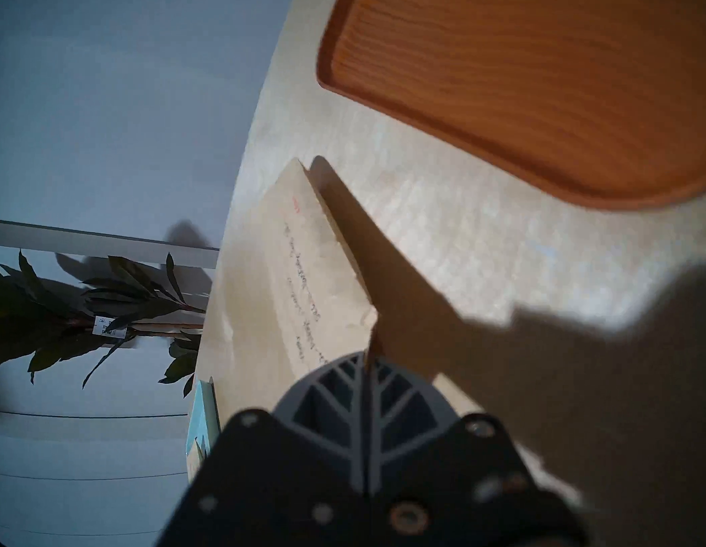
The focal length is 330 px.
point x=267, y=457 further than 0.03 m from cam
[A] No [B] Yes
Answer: [B] Yes
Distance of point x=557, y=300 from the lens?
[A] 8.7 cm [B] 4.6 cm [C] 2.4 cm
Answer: [A] 8.7 cm
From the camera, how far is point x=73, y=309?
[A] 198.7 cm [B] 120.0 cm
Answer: [B] 120.0 cm
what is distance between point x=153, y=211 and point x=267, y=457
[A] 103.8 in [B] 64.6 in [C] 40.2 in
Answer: [B] 64.6 in
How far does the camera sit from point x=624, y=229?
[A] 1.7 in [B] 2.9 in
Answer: [B] 2.9 in
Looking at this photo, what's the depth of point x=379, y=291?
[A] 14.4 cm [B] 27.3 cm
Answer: [A] 14.4 cm
